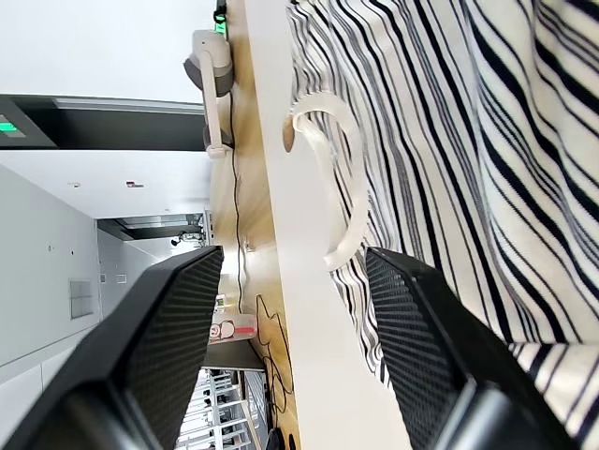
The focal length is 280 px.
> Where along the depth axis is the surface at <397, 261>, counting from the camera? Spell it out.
three inches
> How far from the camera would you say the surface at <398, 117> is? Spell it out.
seven inches
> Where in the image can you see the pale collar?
<332, 178>
